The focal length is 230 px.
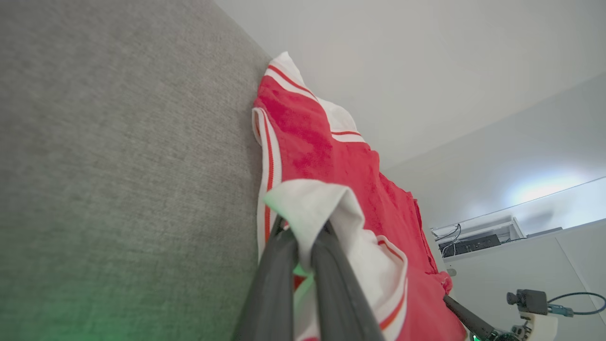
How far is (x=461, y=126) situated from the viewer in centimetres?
64.3

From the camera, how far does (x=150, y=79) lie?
11.1 cm

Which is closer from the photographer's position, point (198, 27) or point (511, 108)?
point (198, 27)

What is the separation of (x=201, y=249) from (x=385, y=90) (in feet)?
1.785

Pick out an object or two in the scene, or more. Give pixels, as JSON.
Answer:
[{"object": "garment", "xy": [313, 141]}]

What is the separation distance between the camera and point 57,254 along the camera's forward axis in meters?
0.065

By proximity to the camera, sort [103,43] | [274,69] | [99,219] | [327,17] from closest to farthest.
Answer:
[99,219] < [103,43] < [274,69] < [327,17]

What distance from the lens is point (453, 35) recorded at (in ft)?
1.407

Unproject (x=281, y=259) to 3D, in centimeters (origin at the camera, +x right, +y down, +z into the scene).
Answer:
(-0.7, 2.4, 6.9)

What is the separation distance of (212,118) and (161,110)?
0.092 ft

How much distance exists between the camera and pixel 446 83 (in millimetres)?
523

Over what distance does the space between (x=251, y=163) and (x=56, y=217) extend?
88 mm

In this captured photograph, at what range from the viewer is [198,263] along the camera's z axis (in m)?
0.096

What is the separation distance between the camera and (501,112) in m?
0.609

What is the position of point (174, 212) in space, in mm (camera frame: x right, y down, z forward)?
(-54, 14, 96)

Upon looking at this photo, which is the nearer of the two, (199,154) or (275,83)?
(199,154)

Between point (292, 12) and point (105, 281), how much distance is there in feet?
1.482

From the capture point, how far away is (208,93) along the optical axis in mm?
137
